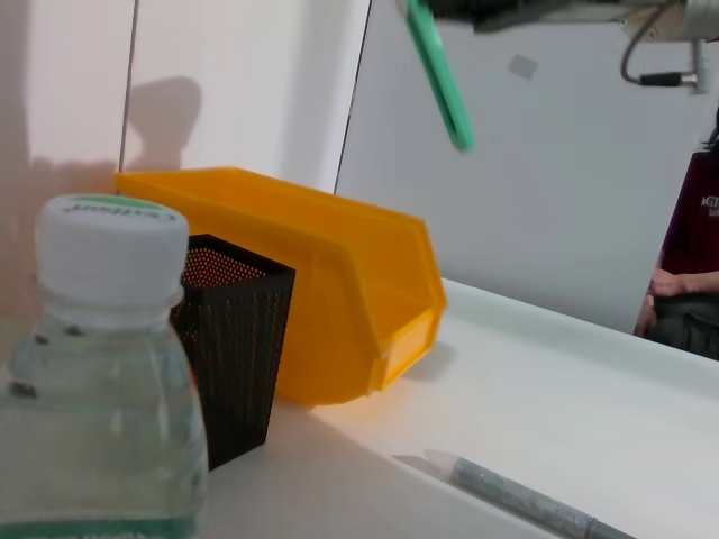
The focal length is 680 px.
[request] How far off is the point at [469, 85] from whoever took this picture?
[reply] ~81.1 cm
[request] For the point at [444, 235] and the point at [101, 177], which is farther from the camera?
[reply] The point at [444, 235]
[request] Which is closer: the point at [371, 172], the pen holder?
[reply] The pen holder
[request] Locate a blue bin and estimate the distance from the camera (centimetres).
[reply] Not in frame
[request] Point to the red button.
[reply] Not in frame
